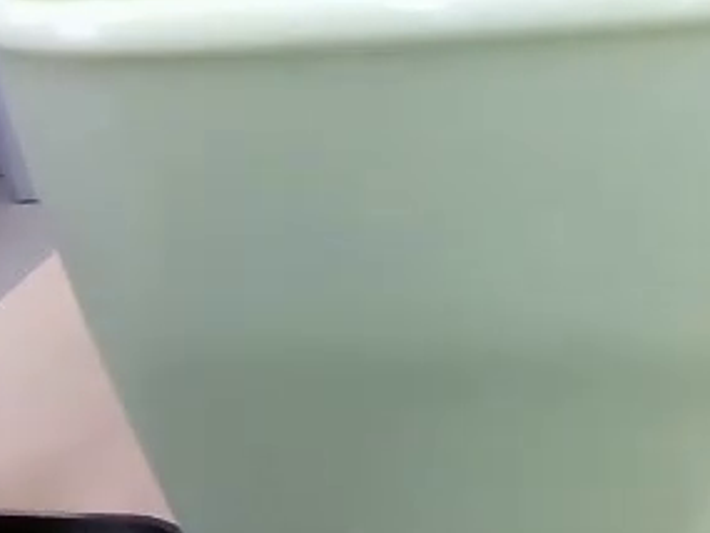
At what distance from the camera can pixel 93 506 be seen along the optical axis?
39.7 cm

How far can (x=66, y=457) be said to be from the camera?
1.442 feet

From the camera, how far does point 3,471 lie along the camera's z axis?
43.5 cm

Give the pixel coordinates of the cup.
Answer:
[501, 342]

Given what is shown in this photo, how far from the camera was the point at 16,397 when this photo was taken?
19.86 inches

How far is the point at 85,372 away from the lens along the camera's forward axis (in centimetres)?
51.7
